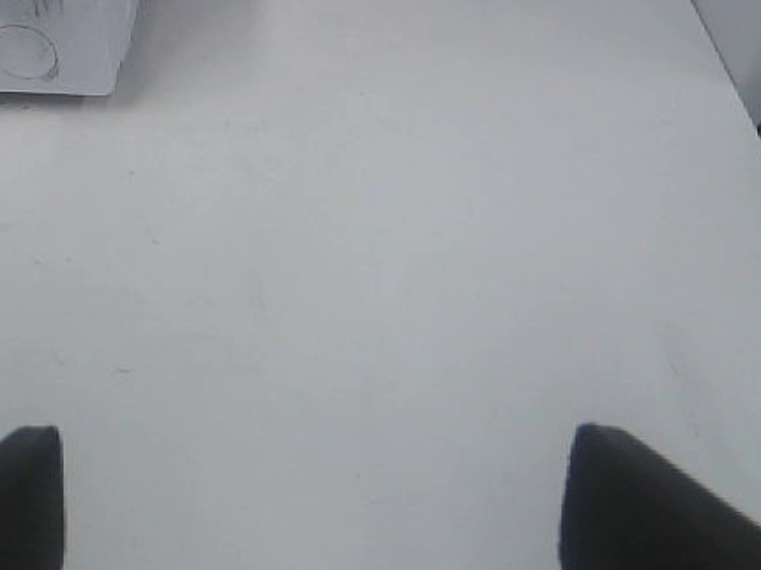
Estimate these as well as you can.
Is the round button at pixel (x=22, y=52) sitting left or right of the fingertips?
left
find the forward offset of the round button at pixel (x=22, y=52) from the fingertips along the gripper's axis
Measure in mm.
roughly 399 millimeters
